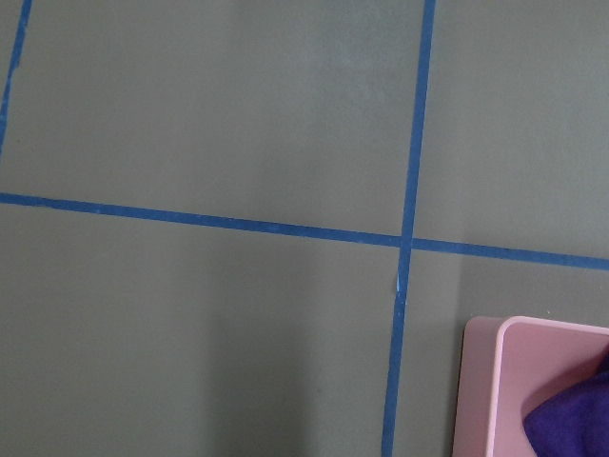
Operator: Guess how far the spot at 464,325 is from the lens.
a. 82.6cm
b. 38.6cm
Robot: b
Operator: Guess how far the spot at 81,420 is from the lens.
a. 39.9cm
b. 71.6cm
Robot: a
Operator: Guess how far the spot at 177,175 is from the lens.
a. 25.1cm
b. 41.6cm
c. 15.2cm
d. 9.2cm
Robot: b
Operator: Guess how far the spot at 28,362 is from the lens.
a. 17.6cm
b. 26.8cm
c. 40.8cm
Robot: c
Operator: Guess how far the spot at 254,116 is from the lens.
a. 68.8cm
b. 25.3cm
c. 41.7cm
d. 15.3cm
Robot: c
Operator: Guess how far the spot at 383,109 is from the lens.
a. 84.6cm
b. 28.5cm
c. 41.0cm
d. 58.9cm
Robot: c
